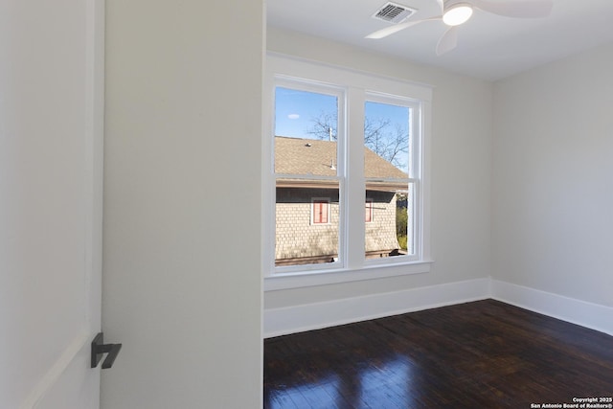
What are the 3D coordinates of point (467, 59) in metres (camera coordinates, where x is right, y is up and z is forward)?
(1.81, 1.62, 3.51)

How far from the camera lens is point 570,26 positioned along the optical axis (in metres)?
2.78

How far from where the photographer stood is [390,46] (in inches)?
128

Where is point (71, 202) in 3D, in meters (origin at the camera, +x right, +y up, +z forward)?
(-0.55, 0.00, 0.74)

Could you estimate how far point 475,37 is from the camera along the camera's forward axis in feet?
9.91

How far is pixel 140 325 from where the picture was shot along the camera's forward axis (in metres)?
0.97

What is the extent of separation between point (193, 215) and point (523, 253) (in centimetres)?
417

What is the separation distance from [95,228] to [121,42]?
0.55 metres

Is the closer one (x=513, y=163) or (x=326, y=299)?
(x=326, y=299)

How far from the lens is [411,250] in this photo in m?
3.79

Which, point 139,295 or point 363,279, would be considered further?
point 363,279

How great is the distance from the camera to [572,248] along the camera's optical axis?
133 inches

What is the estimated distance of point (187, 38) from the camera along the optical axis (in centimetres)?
100

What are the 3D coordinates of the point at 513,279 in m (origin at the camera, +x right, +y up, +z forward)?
(2.60, -0.94, 3.93)

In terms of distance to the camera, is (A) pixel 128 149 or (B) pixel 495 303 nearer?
(A) pixel 128 149

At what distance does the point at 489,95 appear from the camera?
416cm

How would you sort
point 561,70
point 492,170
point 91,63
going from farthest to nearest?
point 492,170, point 561,70, point 91,63

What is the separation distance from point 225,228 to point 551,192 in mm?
3952

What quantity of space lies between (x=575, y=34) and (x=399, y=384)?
3479 millimetres

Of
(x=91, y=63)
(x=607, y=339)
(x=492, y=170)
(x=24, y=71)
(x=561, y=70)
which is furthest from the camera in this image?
(x=492, y=170)

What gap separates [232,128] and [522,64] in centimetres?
399

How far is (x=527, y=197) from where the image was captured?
12.5 ft

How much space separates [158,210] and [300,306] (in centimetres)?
235
